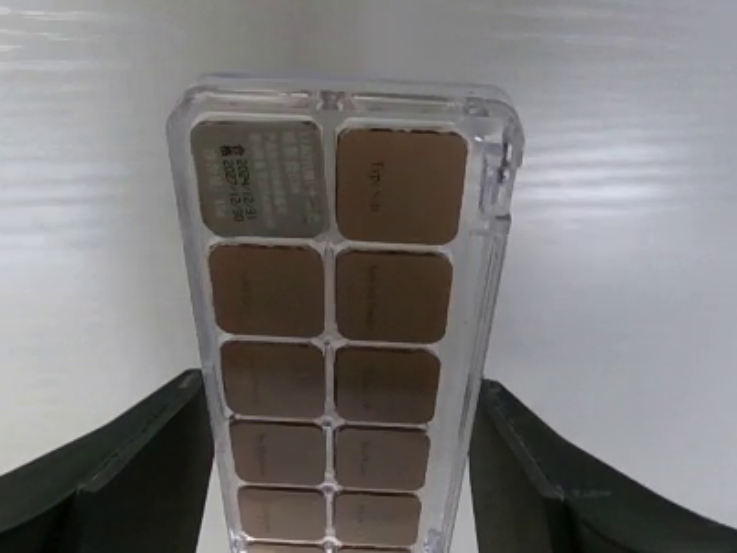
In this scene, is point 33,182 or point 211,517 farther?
point 33,182

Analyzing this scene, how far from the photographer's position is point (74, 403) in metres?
0.187

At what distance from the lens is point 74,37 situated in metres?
0.136

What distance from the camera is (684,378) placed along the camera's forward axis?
21.4 cm

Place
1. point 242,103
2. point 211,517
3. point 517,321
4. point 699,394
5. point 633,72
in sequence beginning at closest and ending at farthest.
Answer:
point 211,517 < point 242,103 < point 633,72 < point 517,321 < point 699,394

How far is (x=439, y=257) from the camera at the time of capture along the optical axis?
0.115m

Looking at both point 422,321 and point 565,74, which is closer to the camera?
point 422,321

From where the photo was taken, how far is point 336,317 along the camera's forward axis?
0.402 feet

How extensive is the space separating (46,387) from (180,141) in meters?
0.106

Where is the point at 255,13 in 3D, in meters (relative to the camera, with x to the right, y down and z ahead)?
(-0.021, -0.050, 0.139)

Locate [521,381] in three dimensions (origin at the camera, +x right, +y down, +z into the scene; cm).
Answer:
(4.4, 3.0, 20.5)

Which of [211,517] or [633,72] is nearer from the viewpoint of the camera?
[211,517]

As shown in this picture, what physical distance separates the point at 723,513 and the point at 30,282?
0.243 metres

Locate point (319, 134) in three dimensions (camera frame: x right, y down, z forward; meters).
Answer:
(-0.007, -0.020, 0.104)

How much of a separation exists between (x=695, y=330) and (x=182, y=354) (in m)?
0.142

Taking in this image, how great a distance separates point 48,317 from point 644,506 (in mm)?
141

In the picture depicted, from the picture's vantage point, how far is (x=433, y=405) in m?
0.134

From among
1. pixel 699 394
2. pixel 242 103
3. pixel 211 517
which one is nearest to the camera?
pixel 211 517

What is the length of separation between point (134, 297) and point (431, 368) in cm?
8.0

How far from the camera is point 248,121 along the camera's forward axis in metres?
0.103

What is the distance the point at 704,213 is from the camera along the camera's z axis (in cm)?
18.0

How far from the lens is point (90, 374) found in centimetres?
18.2
